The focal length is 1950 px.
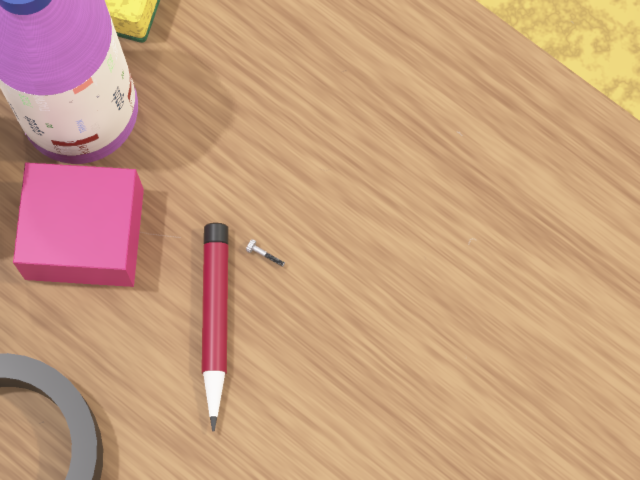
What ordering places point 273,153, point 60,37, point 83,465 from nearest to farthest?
point 60,37 < point 83,465 < point 273,153

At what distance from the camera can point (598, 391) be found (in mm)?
1005

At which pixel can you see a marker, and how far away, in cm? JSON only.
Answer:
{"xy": [215, 314], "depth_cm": 100.8}

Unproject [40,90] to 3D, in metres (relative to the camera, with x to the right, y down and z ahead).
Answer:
(-0.134, -0.072, 0.937)

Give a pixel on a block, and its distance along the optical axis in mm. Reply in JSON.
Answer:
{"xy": [79, 224], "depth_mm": 1000}

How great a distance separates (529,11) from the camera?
2.035 m

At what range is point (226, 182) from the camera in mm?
1041

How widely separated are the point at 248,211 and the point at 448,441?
162 millimetres

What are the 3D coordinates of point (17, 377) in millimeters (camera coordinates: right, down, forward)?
(-154, 70, 991)

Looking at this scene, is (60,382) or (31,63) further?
(60,382)

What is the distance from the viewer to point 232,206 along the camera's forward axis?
1037 millimetres

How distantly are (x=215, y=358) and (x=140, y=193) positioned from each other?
9.9 cm

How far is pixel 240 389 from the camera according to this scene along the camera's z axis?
3.315ft

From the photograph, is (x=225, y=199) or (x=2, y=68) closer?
(x=2, y=68)

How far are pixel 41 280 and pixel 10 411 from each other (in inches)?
2.79

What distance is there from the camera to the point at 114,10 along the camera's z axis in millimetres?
1035

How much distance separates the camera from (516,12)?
203.5 centimetres

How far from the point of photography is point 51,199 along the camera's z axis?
3.293 feet
